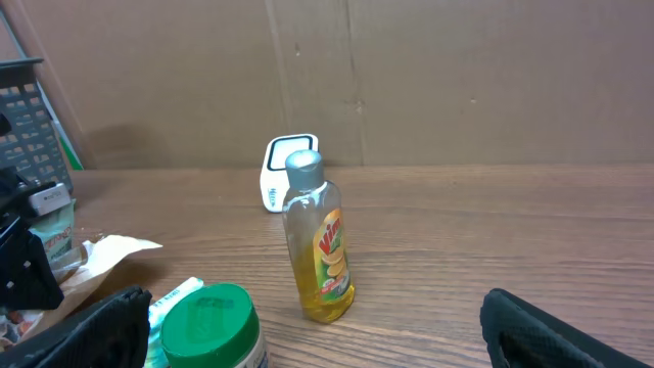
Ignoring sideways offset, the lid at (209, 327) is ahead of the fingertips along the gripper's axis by 9.3cm.
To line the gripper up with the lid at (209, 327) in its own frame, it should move 7.9cm left and 11.4cm down.
